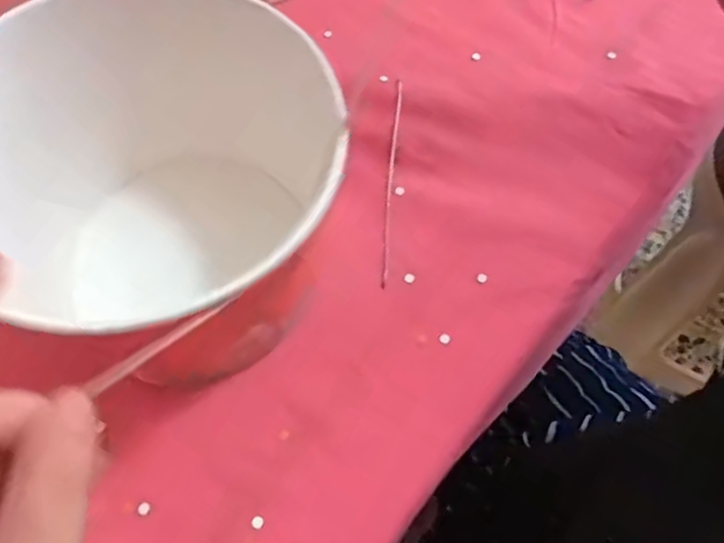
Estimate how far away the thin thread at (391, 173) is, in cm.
42.5
